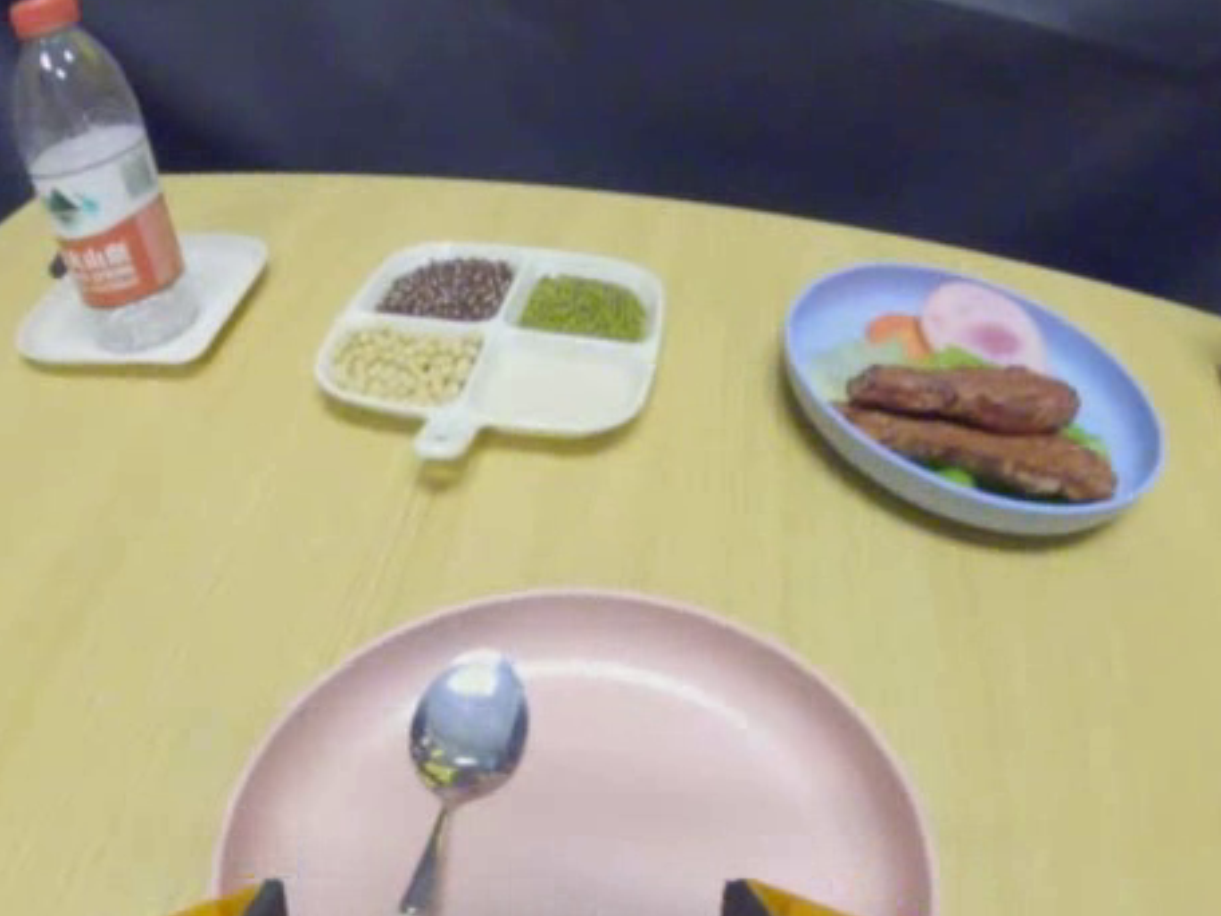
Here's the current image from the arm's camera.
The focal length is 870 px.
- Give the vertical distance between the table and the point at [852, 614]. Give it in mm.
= 0
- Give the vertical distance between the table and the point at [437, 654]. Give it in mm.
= 24
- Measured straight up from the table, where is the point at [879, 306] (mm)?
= 18
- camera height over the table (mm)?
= 267
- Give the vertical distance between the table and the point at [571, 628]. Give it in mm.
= 21
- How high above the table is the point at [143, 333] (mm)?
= 19
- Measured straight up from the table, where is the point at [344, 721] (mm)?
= 23
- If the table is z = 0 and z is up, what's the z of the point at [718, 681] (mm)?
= 16
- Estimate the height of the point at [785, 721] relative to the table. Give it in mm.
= 17
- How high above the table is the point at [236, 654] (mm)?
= 0
